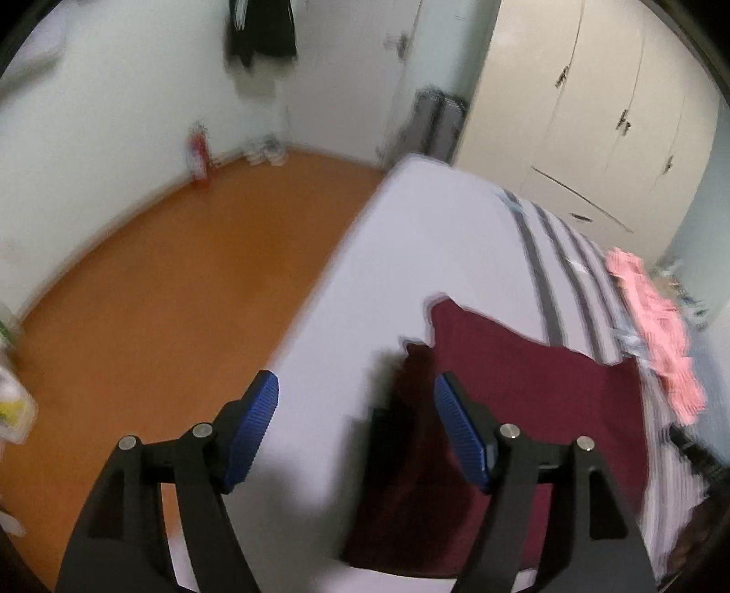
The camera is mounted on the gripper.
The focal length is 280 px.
### Where in the image do you see a white bed, and how far from the camera (in cm)?
<411, 255>, 35 centimetres

### Please report the distance between the lens and point <181, 350>. (Unit: cm) Round it.
69

